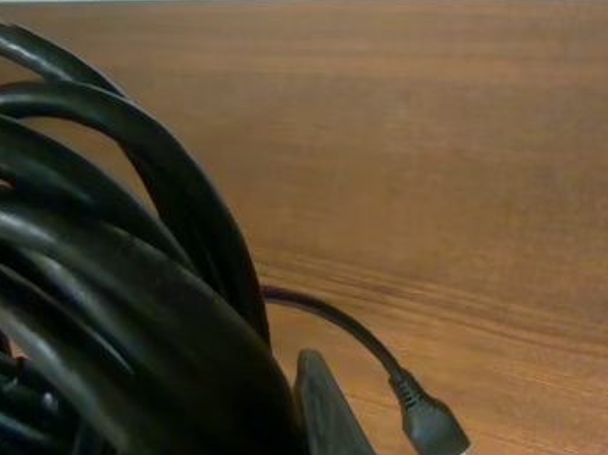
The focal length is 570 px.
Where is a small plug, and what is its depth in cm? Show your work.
Location: (434, 433)
Edges: (408, 438), (450, 412)
Apparent size = √((450 - 408)² + (438 - 412)²) = 49 px
True size ≈ 2.0 cm
Depth = focal length · true size / apparent size = 570 · 2.0 / 49 = 23.3 cm
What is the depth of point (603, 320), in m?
0.408
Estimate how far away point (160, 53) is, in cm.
76.2
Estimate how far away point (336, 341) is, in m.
0.448
